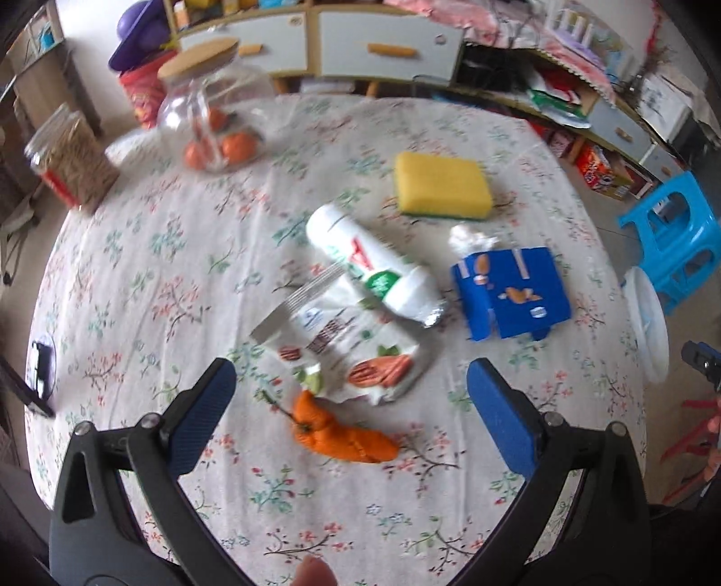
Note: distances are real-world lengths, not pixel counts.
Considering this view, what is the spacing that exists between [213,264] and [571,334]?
12.87 inches

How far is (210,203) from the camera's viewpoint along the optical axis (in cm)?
23.5

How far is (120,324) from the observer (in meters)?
0.182

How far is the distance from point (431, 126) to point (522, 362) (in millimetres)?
292

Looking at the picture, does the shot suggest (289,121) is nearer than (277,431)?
No

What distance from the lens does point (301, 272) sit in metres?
0.211

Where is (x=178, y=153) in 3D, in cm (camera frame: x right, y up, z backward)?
(-17.6, 13.3, -22.2)

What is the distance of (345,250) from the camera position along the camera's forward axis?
0.190m

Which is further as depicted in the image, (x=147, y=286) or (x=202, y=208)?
(x=202, y=208)

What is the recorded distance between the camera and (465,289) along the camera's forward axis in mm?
204

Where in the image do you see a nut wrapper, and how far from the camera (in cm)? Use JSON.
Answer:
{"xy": [342, 352], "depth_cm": 18.3}

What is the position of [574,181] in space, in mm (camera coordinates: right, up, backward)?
(890, 404, -774)

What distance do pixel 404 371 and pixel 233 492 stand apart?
14.8cm

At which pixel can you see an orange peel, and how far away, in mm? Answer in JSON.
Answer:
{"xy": [342, 437], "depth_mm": 149}

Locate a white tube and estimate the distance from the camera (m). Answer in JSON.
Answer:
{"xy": [374, 261], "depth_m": 0.183}

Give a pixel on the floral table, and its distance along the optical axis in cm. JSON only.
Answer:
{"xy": [135, 280], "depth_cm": 20.0}

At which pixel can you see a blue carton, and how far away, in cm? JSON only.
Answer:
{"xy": [509, 293], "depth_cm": 18.7}

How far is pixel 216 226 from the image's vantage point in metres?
0.225

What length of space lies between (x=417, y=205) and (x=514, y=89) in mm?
861

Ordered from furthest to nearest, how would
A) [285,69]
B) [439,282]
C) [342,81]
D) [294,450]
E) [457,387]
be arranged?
[342,81] > [285,69] > [439,282] > [457,387] > [294,450]

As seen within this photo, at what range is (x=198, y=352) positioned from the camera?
178mm

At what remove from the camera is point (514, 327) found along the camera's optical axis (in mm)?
176
